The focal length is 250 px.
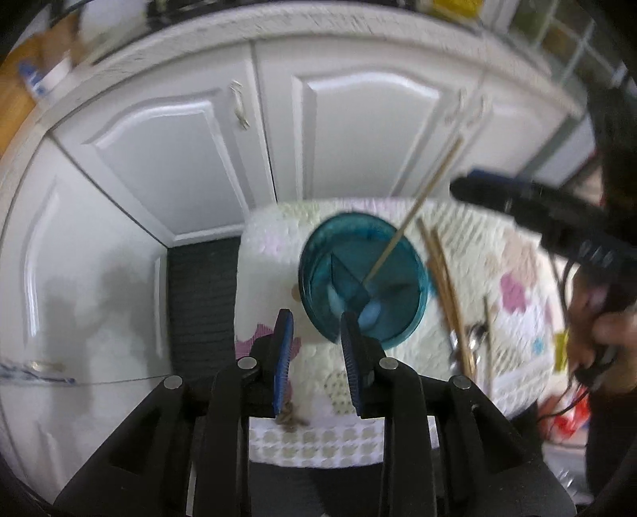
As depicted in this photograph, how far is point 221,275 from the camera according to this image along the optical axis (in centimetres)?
81.9

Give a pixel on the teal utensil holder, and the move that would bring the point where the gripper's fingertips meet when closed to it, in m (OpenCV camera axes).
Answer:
[319, 259], offset (0.004, -0.036, 0.098)

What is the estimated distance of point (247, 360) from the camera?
8.1cm

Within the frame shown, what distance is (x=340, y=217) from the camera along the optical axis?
0.699 feet

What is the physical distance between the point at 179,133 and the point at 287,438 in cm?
54.5

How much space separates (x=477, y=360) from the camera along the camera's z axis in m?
0.296

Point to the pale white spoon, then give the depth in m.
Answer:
[372,314], 0.226 m

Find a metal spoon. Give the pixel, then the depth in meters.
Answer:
(474, 338), 0.300 meters

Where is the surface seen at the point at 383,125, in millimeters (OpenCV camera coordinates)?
(146, -288, 454)

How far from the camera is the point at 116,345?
0.429m

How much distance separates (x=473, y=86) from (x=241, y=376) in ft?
1.949

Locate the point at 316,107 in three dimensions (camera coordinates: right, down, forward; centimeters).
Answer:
(0.3, -28.5, 39.6)

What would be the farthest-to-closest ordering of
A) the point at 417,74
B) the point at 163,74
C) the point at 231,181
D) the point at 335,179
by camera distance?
the point at 335,179 → the point at 231,181 → the point at 417,74 → the point at 163,74

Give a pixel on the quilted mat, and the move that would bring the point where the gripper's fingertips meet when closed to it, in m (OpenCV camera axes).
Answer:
(271,227), offset (-0.065, -0.084, 0.231)

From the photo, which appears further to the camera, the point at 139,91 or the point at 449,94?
the point at 449,94

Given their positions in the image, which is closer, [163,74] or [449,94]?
[163,74]

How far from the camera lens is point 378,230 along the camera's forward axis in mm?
232

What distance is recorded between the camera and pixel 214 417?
0.177ft

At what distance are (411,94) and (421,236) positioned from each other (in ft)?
0.944

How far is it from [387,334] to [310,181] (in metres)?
0.500

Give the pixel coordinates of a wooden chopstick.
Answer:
(418, 203)

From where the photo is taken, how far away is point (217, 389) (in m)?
0.066
